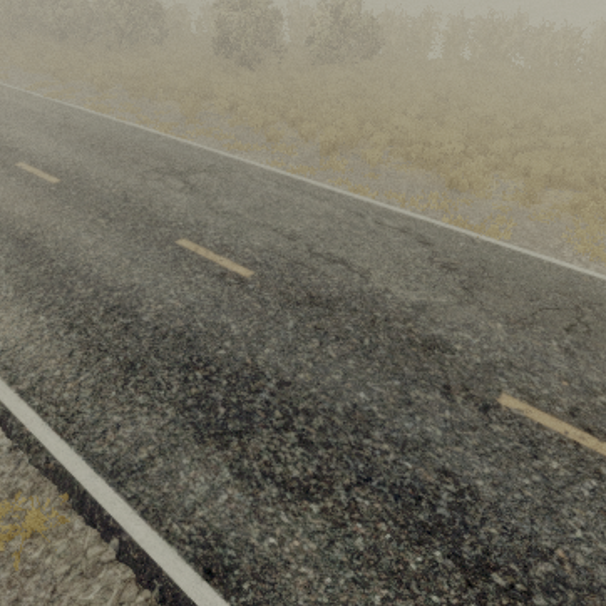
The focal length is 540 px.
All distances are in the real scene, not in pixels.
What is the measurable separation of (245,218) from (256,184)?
5.52 feet

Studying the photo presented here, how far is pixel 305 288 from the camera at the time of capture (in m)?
7.99

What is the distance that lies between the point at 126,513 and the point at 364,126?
11.8 m

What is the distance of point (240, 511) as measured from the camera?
5073 mm

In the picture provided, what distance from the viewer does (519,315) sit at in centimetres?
740

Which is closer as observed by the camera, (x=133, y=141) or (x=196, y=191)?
(x=196, y=191)

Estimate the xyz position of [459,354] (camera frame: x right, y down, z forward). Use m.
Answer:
(1.97, 0.64, 6.73)

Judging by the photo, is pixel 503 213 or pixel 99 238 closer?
pixel 99 238

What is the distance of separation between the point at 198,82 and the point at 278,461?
15.3m

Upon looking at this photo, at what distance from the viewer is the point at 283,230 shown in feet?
31.4

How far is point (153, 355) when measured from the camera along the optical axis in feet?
22.6

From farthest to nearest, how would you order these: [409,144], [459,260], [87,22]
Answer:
[87,22] > [409,144] > [459,260]

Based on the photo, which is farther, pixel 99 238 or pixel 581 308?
pixel 99 238

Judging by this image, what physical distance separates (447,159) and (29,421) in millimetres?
10281

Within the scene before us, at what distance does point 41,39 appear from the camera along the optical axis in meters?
25.8

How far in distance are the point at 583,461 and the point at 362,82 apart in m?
15.6

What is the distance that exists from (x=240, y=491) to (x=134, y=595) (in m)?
1.24

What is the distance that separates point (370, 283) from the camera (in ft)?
26.5

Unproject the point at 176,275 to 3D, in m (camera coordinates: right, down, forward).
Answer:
(-1.97, -0.43, 8.38)

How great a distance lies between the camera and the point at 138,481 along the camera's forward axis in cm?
541

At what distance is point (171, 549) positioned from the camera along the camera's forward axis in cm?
482

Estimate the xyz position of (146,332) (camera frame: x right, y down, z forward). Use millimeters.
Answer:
(-2118, 399, 7275)

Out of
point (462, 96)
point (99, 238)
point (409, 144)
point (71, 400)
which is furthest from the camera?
point (462, 96)
